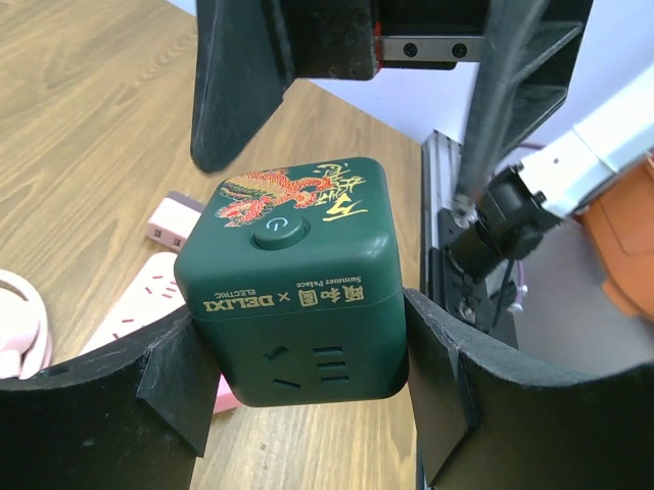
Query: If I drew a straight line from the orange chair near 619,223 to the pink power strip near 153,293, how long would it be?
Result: 77.8 centimetres
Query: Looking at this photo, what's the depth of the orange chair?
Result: 71.1 centimetres
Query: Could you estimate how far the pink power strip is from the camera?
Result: 29.4 centimetres
